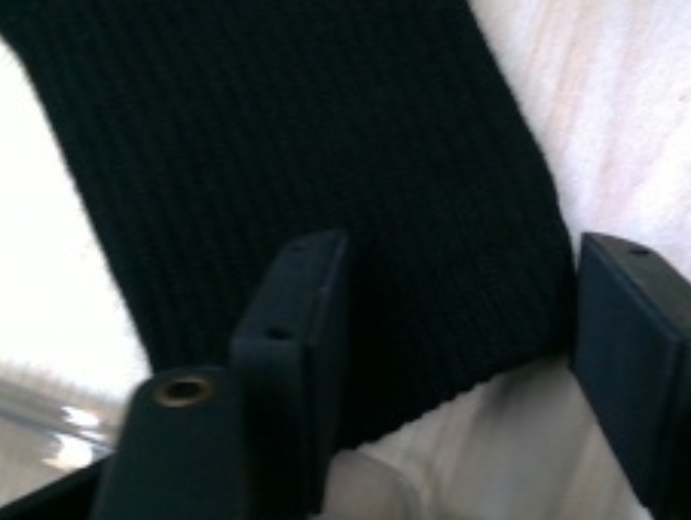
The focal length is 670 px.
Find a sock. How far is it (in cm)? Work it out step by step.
Location: (273, 90)
Opposite edges: (90, 214), (467, 5)
Apparent span = √((467 − 90)² + (214 − 5)²) = 431 px
Actual span ≈ 7.5 cm
Depth = focal length × actual span ÷ apparent span = 670 × 7.5 ÷ 431 = 11.7 cm
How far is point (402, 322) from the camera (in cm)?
10.7
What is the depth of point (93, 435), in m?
0.115
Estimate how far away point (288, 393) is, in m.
0.072
